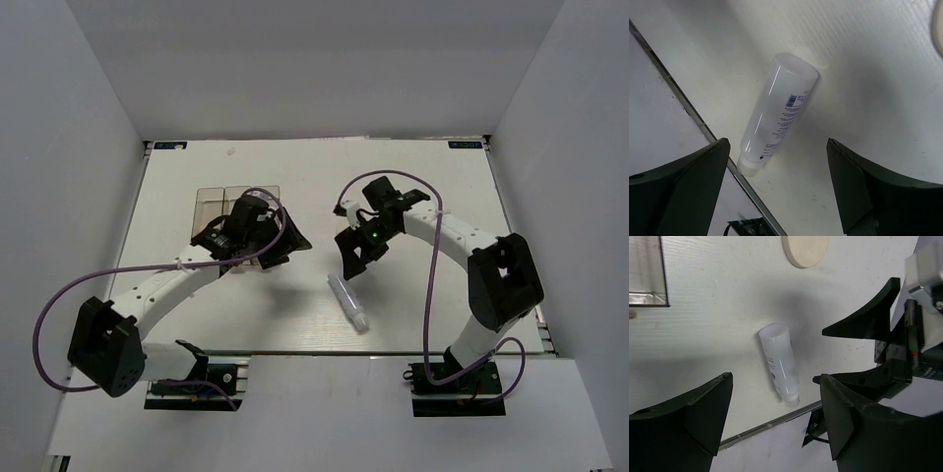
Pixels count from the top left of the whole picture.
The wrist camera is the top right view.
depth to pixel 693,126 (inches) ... 13
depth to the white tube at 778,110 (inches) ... 7
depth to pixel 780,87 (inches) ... 7
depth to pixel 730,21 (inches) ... 8
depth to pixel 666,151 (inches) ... 16
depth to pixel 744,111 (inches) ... 10
